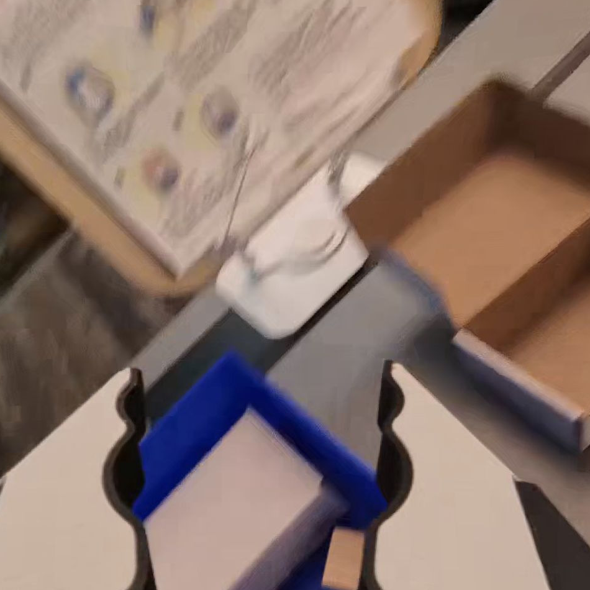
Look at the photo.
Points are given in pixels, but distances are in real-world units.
- distance from the spot at 141,19 to the spot at 387,46: 8 inches.
- the spot at 325,250 compared to the spot at 82,9, nearer: The spot at 82,9.
- distance from camera to the spot at 141,19: 16 inches.
- camera-nearest of the spot at 151,125 and the spot at 45,506: The spot at 45,506.
- closer to viewer the spot at 32,87 vs the spot at 387,46: The spot at 32,87.
